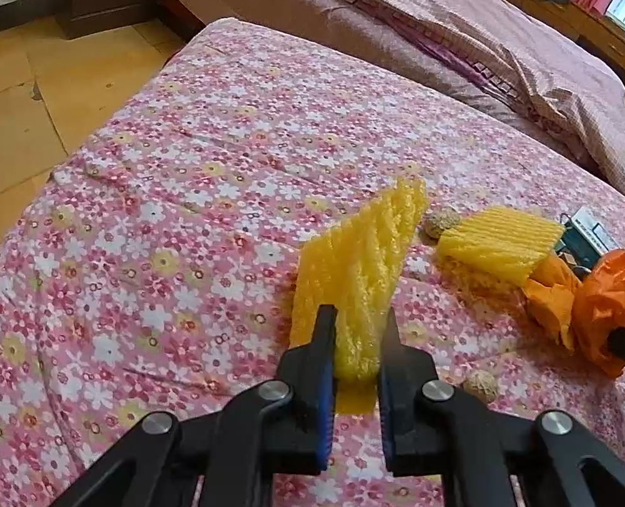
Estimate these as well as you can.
Pixel (60, 32) is how far from the camera, in centimeters? Write numbers in words.
=> One hundred fifteen centimetres
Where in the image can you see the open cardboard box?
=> Open cardboard box not found
how about the floral cloth @ (147, 242), is it farther than 40 centimetres from the camera
True or false?
=> False
Pixel (400, 19) and pixel (183, 469): which is further from the camera?
=> Pixel (400, 19)
